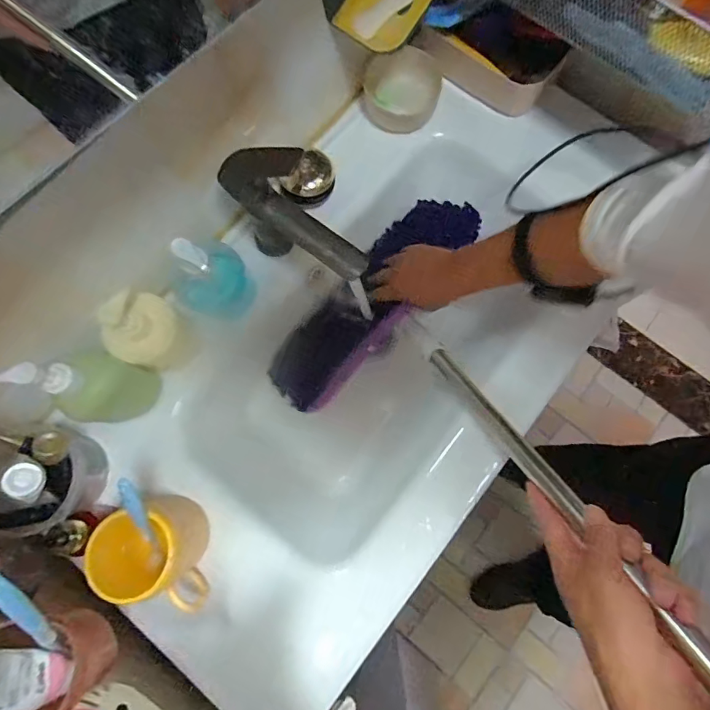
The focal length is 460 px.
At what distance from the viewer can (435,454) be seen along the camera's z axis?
23.37 inches

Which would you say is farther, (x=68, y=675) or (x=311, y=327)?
(x=311, y=327)

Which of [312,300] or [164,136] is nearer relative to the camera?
[164,136]

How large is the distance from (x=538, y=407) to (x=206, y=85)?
0.535 metres

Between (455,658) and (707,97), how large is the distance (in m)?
1.380

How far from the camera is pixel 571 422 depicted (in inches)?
52.51

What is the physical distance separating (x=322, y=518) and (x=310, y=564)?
5.3cm

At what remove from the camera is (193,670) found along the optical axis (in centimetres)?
52.9

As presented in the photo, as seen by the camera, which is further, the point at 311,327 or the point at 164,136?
the point at 311,327

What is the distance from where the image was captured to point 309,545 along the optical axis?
1.857ft

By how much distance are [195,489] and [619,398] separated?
1.263m

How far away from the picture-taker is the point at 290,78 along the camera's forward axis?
55.1cm

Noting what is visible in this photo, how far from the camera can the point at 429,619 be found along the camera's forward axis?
4.154 ft

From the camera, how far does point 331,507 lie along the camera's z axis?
23.23 inches

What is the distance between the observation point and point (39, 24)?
0.553 metres

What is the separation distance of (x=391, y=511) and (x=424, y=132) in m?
0.527

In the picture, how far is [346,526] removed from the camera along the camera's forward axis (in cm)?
57.6

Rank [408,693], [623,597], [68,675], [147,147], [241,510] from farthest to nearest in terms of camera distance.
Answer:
[408,693], [241,510], [147,147], [68,675], [623,597]

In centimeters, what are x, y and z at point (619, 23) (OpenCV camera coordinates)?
(27.1, -33.9, 43.3)

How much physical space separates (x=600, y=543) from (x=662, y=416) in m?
1.224

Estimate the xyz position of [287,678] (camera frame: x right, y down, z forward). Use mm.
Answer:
(-70, 346, 509)

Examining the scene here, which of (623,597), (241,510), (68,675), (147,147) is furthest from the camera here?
(241,510)

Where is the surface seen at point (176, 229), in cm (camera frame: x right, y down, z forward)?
(-20.9, -15.0, 55.7)
